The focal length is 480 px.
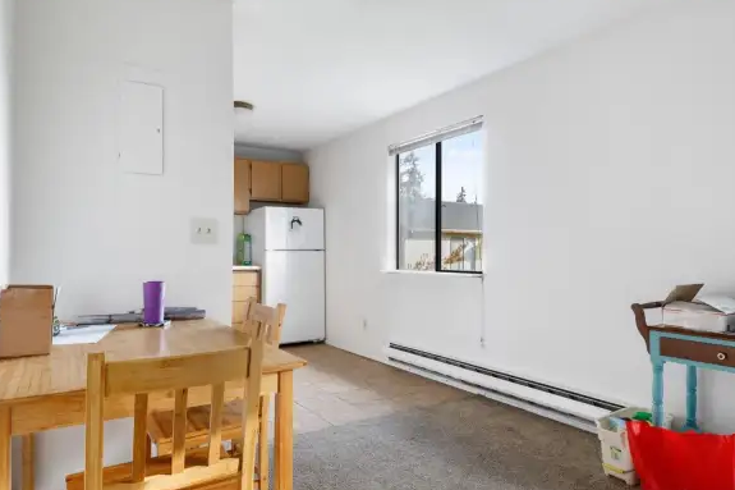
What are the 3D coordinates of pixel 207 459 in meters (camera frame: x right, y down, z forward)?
(-0.44, 0.59, 1.30)

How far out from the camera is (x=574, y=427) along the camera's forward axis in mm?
2961

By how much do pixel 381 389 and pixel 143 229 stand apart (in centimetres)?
227

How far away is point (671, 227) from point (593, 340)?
2.61 feet

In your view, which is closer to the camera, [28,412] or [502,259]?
[28,412]

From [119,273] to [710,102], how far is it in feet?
9.82

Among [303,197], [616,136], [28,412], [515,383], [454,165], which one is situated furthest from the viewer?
[303,197]

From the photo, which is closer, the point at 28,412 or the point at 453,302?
the point at 28,412

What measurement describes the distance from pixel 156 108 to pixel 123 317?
103 cm

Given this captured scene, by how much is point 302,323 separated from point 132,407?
14.0ft

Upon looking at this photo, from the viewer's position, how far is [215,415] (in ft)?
3.83

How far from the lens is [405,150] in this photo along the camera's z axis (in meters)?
4.53

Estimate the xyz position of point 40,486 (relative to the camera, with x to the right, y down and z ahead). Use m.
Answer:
(-1.41, 1.04, 2.04)

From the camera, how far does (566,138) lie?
3.07 m

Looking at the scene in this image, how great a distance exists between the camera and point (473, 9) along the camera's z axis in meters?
2.63

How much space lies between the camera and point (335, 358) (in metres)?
4.95

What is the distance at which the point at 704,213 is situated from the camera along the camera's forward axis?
241cm

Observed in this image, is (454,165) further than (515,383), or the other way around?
(454,165)

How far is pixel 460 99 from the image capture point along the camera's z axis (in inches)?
152

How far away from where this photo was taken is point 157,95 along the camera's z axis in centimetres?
238

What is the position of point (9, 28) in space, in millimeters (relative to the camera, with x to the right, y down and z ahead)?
(-1465, -883, 1972)

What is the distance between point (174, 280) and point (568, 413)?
8.14 ft

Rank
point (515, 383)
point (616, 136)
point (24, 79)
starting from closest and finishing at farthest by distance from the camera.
point (24, 79) → point (616, 136) → point (515, 383)
